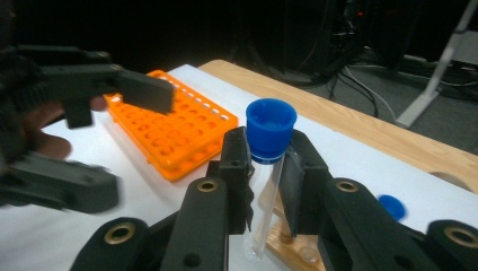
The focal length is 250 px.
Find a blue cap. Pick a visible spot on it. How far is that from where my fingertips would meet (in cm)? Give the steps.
Where the fingertips would meet: pixel (257, 149), depth ~ 11.2 cm
Blue cap: pixel (271, 115), depth ~ 7.4 cm
Ahead = object depth - fingertip depth = 7.4 - 11.2 = -3.8 cm
Right of the fingertips ~ 0.1 cm
Down from the fingertips ~ -1.2 cm
Straight-line distance = sqrt(ahead**2 + right**2 + down**2) = sqrt((-3.8)**2 + 0.1**2 + (-1.2)**2) = 4.0 cm
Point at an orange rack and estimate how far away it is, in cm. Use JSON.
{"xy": [176, 138], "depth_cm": 32.5}
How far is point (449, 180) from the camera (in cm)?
31.9
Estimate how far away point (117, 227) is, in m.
0.054
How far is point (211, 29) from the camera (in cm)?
147.2
